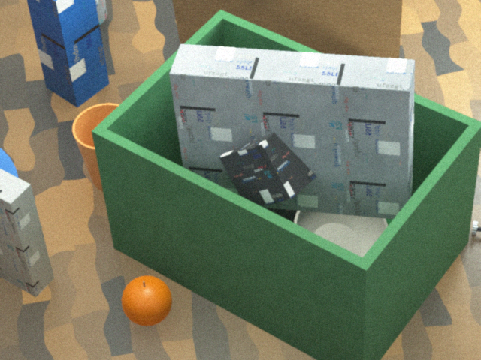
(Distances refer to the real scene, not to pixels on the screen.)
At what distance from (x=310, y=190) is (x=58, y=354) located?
14.72 inches

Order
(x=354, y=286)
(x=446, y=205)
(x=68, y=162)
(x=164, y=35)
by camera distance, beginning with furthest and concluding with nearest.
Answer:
1. (x=164, y=35)
2. (x=68, y=162)
3. (x=446, y=205)
4. (x=354, y=286)

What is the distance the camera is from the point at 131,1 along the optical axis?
6.628 feet

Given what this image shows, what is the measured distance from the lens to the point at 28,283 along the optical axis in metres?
1.622

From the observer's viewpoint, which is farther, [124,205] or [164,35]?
[164,35]

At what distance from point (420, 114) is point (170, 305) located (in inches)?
15.08

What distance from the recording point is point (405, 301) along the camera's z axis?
5.039ft

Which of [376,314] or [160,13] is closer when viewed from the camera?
[376,314]

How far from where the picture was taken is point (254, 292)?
1541 mm

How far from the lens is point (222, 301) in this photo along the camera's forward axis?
1.601 m

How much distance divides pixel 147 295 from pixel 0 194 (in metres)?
0.215

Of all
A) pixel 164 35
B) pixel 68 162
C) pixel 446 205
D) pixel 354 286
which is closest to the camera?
pixel 354 286

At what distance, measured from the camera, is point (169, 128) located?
165.2 centimetres

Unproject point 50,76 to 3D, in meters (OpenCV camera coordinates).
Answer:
(-0.275, -0.149, 1.865)

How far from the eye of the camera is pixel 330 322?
148.0cm

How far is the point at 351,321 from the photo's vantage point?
57.10 inches

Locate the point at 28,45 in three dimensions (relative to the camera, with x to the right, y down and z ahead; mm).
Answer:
(-323, -205, 1963)

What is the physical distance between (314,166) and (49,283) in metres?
0.404

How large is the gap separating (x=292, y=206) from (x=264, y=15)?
1.262 feet

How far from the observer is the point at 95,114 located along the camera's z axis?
1.731 meters

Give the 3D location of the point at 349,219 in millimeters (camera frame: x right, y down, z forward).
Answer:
(133, 48, 1568)

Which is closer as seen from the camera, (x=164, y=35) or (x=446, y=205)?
(x=446, y=205)

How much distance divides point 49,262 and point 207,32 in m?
0.354
